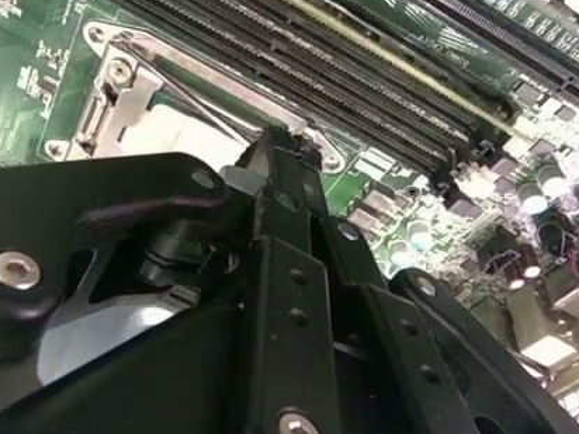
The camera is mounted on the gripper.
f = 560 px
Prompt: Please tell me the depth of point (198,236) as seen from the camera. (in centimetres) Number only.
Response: 10.7

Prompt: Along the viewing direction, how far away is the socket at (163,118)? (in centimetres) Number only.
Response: 19.2

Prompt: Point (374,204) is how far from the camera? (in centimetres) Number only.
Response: 20.7

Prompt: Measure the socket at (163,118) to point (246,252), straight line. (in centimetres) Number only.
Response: 10.6

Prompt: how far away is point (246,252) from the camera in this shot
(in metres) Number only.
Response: 0.101

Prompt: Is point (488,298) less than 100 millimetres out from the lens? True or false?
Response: False

